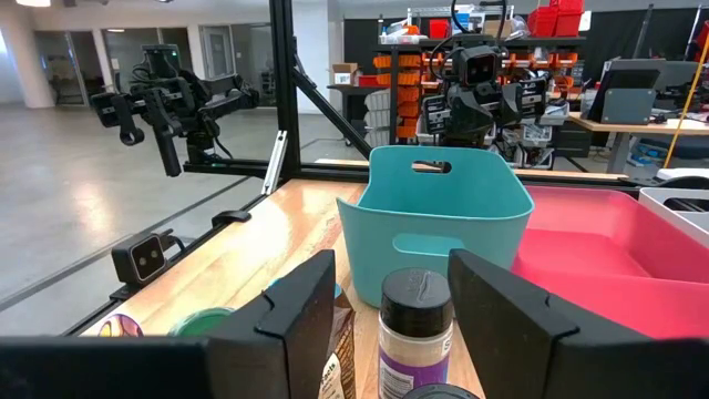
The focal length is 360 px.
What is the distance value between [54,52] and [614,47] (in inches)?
261.10

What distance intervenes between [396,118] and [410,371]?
8.907ft

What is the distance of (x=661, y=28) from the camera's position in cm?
328.9

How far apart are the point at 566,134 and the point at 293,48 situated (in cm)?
207.6

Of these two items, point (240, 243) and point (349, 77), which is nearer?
point (240, 243)

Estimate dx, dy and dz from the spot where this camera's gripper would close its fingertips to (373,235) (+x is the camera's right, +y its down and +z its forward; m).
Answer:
(0.006, 0.014, 0.233)

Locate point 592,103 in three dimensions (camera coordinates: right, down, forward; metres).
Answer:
(1.359, -0.563, 2.037)

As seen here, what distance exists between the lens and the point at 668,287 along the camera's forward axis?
32.0 cm

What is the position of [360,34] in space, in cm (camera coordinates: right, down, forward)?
(4.9, -186.7, 399.0)

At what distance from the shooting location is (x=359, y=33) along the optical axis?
13.118 ft

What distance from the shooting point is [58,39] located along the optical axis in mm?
4667

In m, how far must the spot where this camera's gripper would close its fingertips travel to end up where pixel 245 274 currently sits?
0.38

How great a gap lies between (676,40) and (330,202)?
427.2 centimetres

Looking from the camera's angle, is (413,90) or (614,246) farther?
(413,90)

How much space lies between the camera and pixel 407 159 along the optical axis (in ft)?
1.86

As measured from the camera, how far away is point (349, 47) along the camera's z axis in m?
4.09

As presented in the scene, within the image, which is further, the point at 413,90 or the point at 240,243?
the point at 413,90

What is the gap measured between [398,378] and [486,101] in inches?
17.18

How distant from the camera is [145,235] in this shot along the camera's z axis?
0.43 m

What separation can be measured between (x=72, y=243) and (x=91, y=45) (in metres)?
4.00

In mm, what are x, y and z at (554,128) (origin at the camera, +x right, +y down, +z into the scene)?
(1234, -457, 2209)

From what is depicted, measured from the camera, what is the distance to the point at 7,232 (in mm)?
2219

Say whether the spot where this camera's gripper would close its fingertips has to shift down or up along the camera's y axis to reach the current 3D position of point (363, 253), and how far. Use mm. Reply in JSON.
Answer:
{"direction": "down", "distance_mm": 33}

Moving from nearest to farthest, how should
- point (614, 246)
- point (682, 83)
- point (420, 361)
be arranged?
point (420, 361) → point (614, 246) → point (682, 83)

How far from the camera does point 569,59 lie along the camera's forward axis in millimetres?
2166

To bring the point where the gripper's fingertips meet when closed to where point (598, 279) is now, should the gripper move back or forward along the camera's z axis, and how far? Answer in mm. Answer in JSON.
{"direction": "forward", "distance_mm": 224}

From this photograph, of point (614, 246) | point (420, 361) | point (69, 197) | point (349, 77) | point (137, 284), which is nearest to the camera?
point (420, 361)
